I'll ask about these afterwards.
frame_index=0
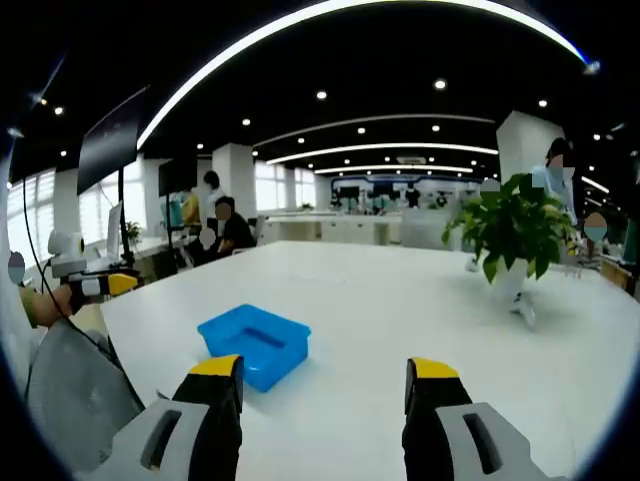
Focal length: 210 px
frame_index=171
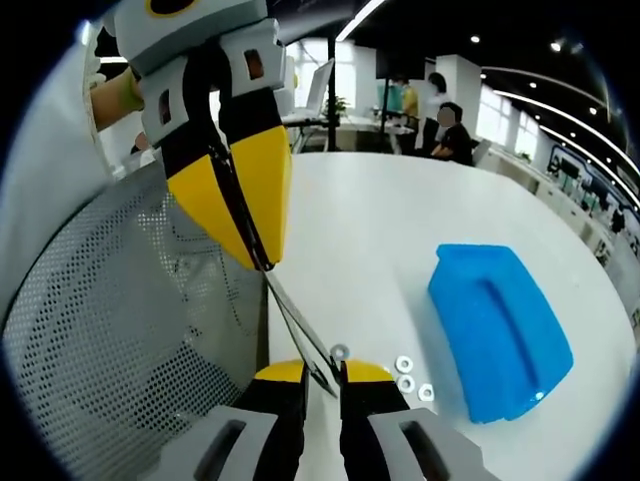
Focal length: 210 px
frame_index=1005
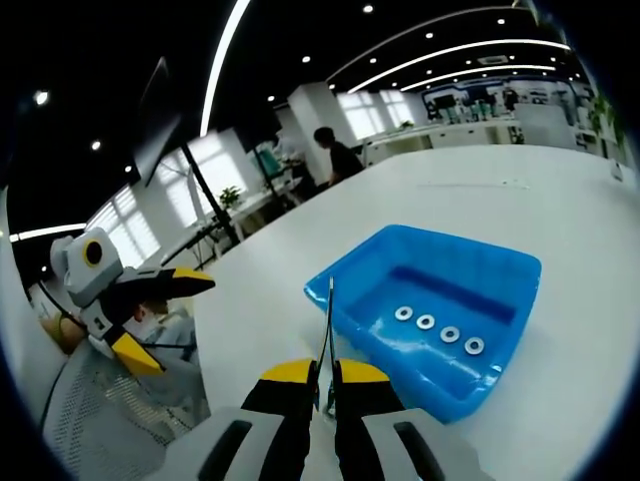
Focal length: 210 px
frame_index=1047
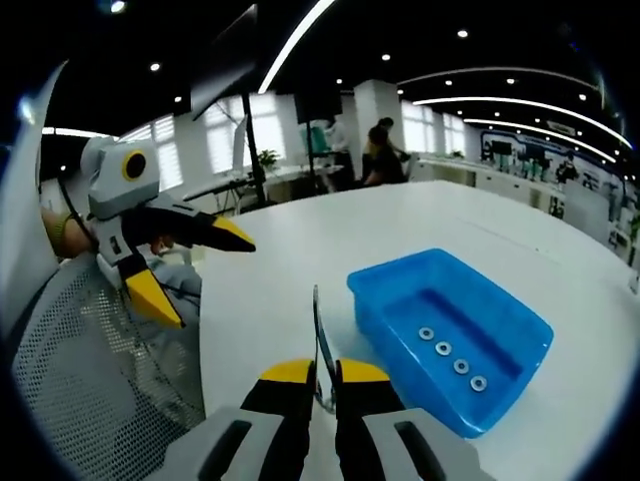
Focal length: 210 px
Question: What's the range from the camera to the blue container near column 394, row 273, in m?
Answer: Approx. 0.205 m.

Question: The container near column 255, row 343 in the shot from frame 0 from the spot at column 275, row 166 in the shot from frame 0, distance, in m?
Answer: Approx. 5.383 m.

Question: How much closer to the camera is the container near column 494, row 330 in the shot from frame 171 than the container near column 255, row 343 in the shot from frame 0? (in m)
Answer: 0.188 m.

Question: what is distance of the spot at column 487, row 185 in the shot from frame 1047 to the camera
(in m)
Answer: Approx. 1.851 m.

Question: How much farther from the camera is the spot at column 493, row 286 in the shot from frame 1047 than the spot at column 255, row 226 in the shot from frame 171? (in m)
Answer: 0.081 m.

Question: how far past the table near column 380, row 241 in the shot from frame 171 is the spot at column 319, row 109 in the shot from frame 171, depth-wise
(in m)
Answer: Approx. 0.368 m.

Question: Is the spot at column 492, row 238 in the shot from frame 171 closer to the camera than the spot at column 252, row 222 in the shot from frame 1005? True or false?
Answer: True.

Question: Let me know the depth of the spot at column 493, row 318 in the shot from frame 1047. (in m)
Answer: Approx. 0.144 m.

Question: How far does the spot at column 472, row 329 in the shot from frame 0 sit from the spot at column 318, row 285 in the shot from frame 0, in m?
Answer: Approx. 0.423 m.

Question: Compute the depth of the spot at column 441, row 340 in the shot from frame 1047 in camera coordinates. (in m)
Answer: Approx. 0.165 m.

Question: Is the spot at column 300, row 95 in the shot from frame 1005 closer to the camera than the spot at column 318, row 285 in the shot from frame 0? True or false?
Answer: False.

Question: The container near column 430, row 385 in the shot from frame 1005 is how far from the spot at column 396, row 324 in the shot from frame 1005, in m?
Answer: Approx. 0.093 m.

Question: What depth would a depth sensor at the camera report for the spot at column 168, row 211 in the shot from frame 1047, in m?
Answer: Approx. 0.155 m.

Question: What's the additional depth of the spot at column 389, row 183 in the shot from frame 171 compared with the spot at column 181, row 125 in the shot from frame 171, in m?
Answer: Approx. 0.383 m.

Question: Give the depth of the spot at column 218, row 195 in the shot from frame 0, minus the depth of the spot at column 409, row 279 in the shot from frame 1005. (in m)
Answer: 2.023 m.

